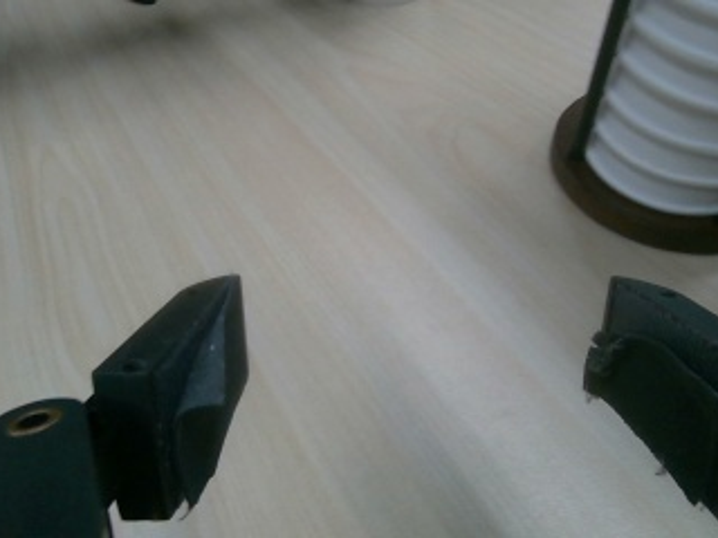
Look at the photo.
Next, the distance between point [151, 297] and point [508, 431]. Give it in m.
0.151 m
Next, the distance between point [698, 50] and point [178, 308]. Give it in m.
0.172 m
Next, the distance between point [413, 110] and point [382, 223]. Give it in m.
0.084 m
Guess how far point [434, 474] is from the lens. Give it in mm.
156 mm
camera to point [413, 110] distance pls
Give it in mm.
268 mm
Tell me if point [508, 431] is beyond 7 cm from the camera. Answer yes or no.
yes
